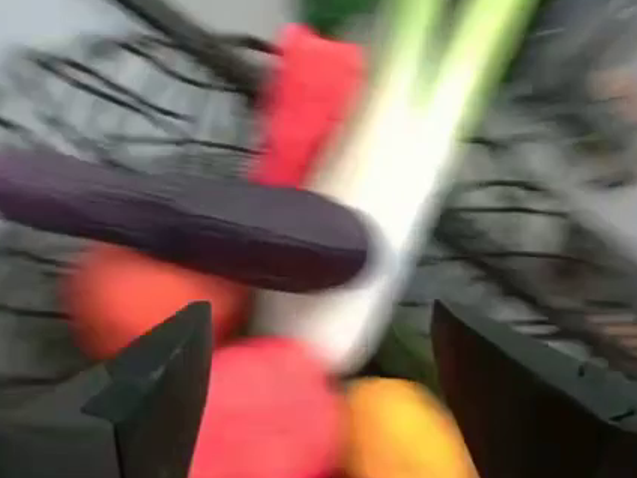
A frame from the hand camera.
What distance is the dark eggplant located at (153,218) from the camera at, in metres?
about 0.169 meters
What distance is the orange fruit located at (400,444) from the camera at, in metres?
about 0.202 meters
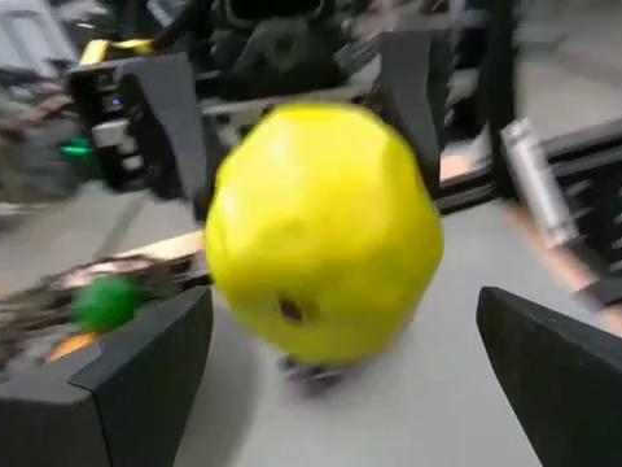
What distance is pixel (196,151) from the camera at, in metres?
about 0.128 meters
What distance is the green fruit located at (108,302) from the camera at, in metres?
about 0.442 meters
